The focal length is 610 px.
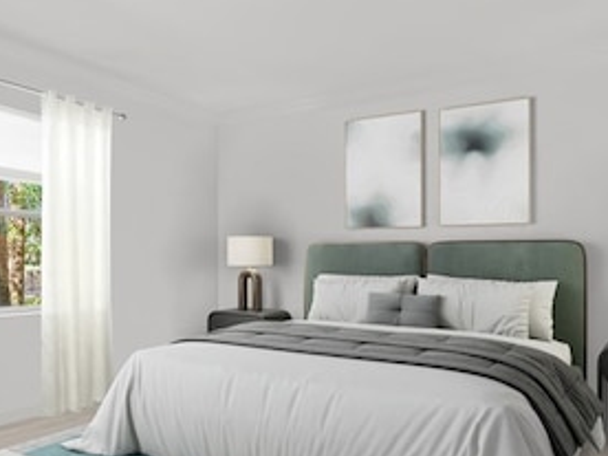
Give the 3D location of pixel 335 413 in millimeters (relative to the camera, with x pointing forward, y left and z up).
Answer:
(2620, -112, -786)

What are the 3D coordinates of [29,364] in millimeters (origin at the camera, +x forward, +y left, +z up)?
(4008, 1941, -965)

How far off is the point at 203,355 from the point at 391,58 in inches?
103

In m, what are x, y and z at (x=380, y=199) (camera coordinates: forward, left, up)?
(5.22, -0.57, 0.23)

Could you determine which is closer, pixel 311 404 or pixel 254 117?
pixel 311 404

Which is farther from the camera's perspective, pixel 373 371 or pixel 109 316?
pixel 109 316

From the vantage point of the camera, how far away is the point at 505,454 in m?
2.34

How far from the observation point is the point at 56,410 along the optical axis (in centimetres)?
399

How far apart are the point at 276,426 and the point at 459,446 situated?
0.78 metres

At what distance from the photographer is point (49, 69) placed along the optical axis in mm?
4194

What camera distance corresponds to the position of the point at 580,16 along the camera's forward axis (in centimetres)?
397

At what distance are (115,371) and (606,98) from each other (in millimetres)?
4041

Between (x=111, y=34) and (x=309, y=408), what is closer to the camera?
(x=309, y=408)

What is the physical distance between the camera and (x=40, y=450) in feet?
10.6

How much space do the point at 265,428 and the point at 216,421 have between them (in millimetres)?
272

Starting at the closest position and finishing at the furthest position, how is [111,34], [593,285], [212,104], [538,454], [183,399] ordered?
[538,454], [183,399], [111,34], [593,285], [212,104]

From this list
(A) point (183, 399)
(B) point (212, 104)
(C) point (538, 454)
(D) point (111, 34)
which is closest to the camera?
(C) point (538, 454)

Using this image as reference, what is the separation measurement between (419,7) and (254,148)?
8.28 ft

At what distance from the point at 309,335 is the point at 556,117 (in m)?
2.48

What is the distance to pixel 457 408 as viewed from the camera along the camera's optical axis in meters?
2.44

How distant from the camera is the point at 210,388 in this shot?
293 cm

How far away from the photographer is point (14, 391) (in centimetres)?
387

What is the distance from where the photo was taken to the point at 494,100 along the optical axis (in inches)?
192
